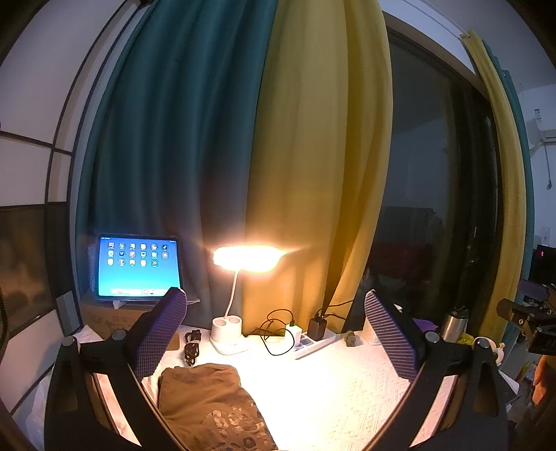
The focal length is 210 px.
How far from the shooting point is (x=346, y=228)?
0.603 meters

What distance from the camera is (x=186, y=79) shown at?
0.424 meters

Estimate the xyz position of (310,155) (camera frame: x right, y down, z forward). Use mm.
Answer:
(88, -189, 516)

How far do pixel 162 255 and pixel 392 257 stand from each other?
3.164 feet

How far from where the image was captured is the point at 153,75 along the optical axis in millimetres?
433

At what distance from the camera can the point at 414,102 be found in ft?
3.083

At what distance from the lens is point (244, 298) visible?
607 mm

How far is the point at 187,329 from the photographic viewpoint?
22.77 inches

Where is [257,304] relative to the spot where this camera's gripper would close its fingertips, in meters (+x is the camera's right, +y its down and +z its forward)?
(-0.055, 0.188, 0.479)

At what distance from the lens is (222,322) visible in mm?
567

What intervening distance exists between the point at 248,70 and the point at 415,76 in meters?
1.206

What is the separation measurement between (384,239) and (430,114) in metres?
0.872

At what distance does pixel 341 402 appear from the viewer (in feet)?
1.148

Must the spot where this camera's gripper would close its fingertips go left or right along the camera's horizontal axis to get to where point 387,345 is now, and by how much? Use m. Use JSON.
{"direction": "right", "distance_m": 0.052}

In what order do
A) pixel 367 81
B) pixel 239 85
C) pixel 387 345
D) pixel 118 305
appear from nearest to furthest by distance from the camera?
pixel 387 345
pixel 118 305
pixel 239 85
pixel 367 81

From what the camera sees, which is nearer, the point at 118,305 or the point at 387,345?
the point at 387,345

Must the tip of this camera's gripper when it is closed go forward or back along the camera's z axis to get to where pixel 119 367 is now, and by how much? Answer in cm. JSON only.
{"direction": "back", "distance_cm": 8.4}

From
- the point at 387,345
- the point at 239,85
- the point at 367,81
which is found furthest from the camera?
the point at 367,81

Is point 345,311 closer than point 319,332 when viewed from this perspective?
No

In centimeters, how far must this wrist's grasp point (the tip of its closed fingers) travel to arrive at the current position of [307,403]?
42.2

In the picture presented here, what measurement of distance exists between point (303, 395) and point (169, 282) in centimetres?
43.6

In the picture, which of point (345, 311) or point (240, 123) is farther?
point (345, 311)

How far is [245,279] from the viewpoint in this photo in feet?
1.940

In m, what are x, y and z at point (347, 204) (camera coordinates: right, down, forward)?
(0.208, -0.073, 0.600)

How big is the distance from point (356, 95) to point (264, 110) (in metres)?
0.293

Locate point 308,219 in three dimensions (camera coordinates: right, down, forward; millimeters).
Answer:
(84, -28, 559)

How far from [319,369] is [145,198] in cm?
69.5
